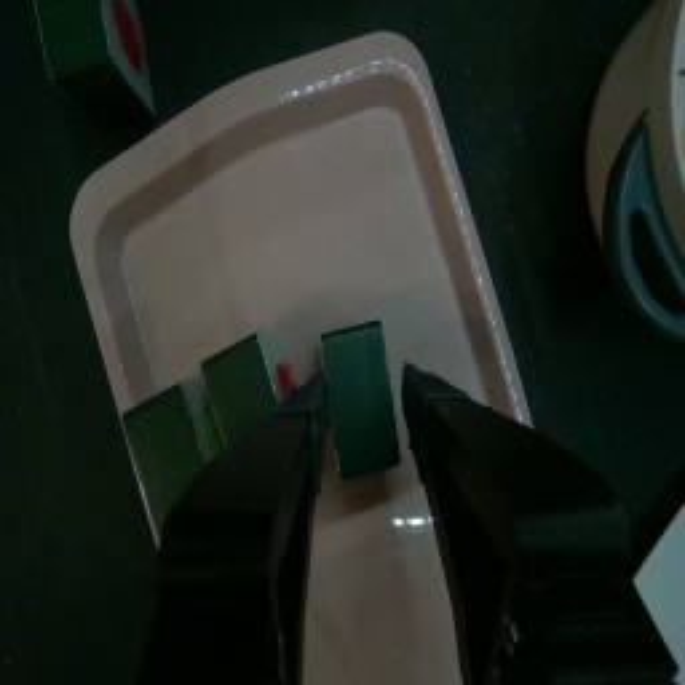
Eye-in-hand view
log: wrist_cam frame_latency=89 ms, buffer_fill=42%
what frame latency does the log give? the log gives a frame latency of 89 ms.
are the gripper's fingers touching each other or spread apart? the fingers are spread apart, with a green block between them.
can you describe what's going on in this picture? a dark two-fingered gripper is reaching over a pale pinkish tray with green blocks in it, on a dark surface. another green block with a red mark sits outside the tray at the top left, and part of a pale round container with a grey-blue handle shows on the right. the lighting is quite dim.
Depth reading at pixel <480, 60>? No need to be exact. ~18 centimetres
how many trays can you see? just one
